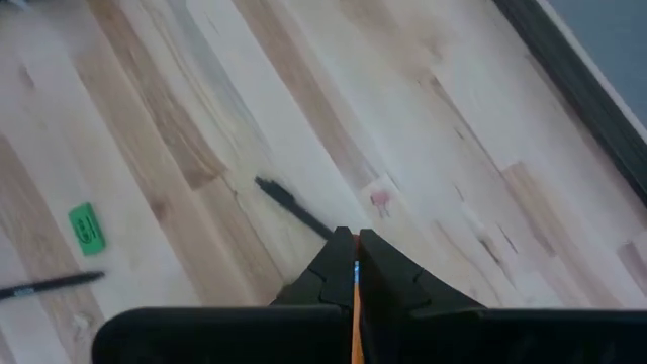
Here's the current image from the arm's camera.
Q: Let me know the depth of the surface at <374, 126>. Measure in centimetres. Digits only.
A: 32.2
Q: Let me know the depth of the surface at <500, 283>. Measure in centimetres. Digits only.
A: 30.2
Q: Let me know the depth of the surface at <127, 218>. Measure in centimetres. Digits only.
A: 31.9
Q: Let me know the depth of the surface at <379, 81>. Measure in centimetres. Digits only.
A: 32.7
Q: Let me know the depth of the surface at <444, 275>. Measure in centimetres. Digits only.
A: 30.4
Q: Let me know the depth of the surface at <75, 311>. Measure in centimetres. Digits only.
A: 31.0
